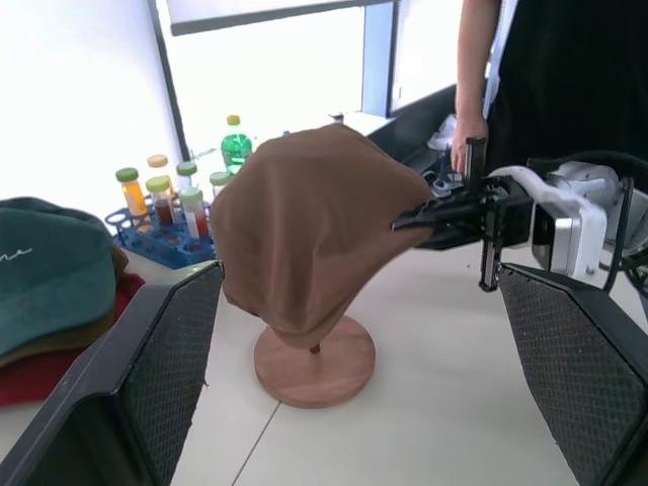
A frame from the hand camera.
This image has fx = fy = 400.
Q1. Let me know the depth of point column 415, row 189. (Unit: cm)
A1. I'd say 30.9 cm.

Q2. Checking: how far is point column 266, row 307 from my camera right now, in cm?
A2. Maybe 32.6 cm.

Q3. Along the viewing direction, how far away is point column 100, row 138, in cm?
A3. The depth is 82.3 cm.

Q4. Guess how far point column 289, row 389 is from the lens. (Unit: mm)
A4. I'd estimate 421 mm.

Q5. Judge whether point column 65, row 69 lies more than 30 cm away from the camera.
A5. yes

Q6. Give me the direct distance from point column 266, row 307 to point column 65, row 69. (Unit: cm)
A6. Estimated: 68.6 cm.

